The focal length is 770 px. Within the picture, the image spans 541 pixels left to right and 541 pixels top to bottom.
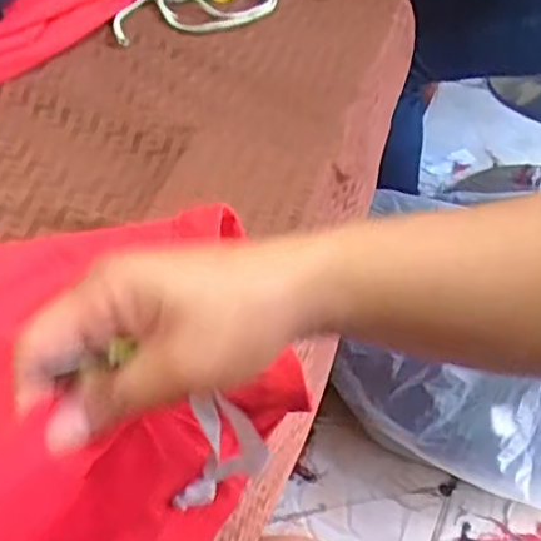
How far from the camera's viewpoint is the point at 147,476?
1.157ft

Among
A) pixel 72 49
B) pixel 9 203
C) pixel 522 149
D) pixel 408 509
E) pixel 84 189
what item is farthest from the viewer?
pixel 522 149

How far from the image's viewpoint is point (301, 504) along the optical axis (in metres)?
1.090

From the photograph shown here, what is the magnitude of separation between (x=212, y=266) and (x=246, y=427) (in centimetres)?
8.8

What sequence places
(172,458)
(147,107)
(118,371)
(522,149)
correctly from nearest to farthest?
(118,371) < (172,458) < (147,107) < (522,149)

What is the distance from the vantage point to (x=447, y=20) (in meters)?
1.128

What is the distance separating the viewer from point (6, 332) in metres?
0.385

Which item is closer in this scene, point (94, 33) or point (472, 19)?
point (94, 33)

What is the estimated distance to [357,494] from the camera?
1.107 m

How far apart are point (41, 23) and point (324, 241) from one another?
0.454 m

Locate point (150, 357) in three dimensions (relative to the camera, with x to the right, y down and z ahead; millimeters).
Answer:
(-43, 31, 275)

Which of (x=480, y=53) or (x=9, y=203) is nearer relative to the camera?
(x=9, y=203)

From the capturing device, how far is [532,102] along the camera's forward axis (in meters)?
1.951

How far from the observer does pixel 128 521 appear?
33.8 cm

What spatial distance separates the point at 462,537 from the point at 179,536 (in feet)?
2.642

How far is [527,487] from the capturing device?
0.947 meters

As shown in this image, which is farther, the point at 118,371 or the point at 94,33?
the point at 94,33

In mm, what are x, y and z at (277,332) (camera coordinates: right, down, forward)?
(3, 23, 287)

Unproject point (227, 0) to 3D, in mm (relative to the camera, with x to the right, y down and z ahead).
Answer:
(-41, -259, 734)

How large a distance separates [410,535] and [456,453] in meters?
0.158

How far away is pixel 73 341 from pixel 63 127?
1.077 ft

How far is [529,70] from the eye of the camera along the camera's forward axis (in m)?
1.165

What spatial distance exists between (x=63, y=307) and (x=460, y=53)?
1.050 m
